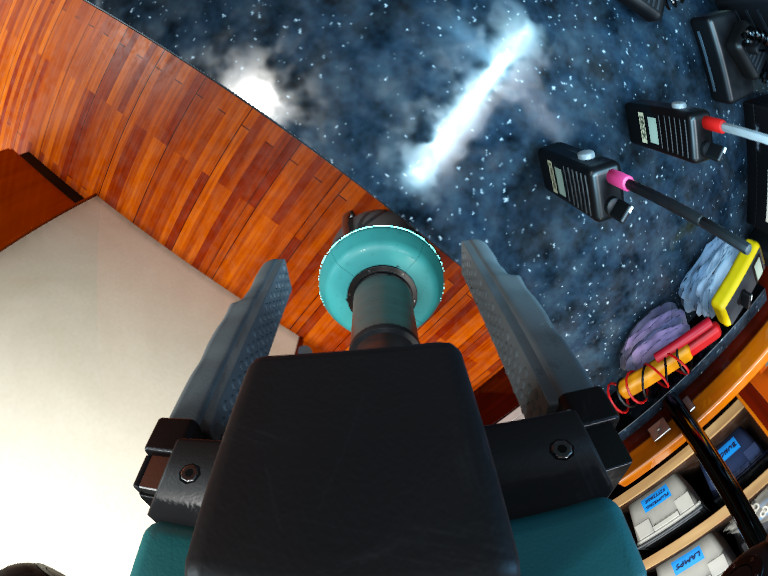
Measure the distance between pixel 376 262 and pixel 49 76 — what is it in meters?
1.629

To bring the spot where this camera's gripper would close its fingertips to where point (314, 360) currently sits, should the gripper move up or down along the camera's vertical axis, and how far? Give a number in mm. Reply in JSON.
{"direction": "down", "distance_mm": 21}

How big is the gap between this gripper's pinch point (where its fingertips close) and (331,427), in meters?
0.132

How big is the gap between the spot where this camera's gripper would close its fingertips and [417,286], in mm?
832

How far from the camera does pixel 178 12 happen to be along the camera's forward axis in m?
0.254

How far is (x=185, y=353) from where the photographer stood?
105.6 centimetres

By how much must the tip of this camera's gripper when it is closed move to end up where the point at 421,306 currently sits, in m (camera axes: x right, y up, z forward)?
(0.110, -0.063, 0.859)

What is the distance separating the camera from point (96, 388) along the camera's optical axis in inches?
29.05

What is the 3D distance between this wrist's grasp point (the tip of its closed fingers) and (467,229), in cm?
24.2

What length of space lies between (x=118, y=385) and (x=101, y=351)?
0.119m

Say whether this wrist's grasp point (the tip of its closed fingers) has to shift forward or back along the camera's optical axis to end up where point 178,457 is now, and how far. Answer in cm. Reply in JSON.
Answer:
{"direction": "back", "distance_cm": 11.0}

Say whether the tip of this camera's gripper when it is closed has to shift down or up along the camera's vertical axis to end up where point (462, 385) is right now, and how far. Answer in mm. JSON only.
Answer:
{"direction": "down", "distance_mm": 22}

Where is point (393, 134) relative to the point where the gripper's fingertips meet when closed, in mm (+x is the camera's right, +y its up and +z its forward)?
(14, 138, 166)

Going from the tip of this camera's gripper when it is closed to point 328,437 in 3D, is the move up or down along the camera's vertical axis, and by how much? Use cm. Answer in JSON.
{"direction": "down", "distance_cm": 2.7}

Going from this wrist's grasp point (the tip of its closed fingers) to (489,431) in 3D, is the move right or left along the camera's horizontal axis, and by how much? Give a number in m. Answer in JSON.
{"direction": "right", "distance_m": 0.023}

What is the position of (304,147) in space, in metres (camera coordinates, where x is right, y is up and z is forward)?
(-0.272, 0.481, 1.170)

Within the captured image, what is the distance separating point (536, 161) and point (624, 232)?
16.1 centimetres

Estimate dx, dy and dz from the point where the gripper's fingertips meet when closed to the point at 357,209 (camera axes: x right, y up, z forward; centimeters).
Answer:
(-9.0, 27.1, 112.0)

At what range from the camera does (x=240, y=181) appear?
1215mm

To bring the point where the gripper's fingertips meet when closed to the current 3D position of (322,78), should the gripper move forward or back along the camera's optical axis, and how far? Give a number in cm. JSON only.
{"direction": "forward", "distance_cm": 13.6}
